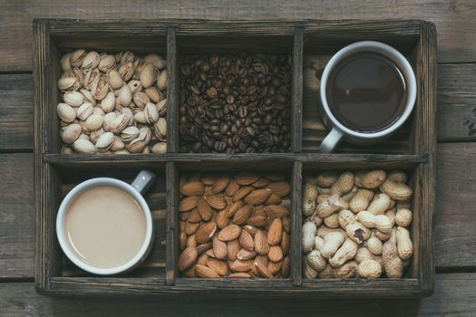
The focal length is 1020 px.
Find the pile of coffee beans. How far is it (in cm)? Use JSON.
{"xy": [235, 103], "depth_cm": 97.1}
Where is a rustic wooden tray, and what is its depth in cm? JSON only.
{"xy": [175, 164], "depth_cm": 93.7}
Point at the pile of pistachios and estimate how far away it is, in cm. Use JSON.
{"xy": [112, 102], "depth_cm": 96.9}
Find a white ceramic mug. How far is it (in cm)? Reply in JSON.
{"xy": [347, 131], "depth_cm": 93.3}
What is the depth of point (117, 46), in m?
0.973
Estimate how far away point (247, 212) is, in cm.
96.4
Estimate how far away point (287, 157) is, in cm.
92.8
